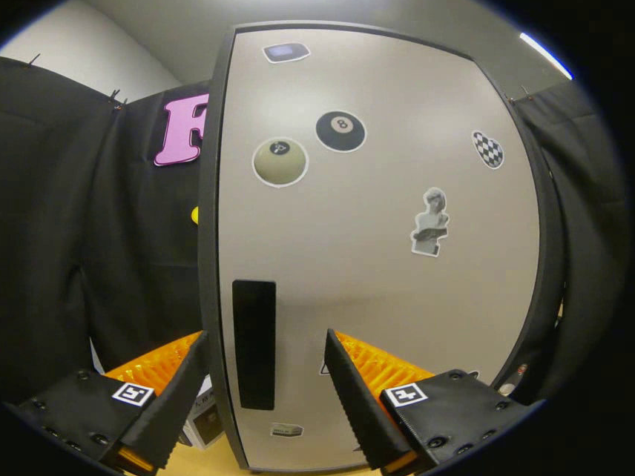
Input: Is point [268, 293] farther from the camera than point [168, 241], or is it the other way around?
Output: point [168, 241]
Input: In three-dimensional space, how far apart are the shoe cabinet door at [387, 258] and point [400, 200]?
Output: 5.7cm
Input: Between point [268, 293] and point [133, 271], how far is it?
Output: 72.0cm
